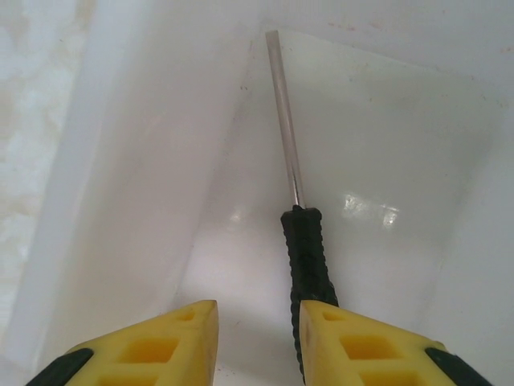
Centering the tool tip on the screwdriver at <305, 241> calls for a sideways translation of eighteen millimetres right.
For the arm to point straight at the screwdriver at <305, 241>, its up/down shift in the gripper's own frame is five millimetres up.
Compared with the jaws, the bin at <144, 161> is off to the left.
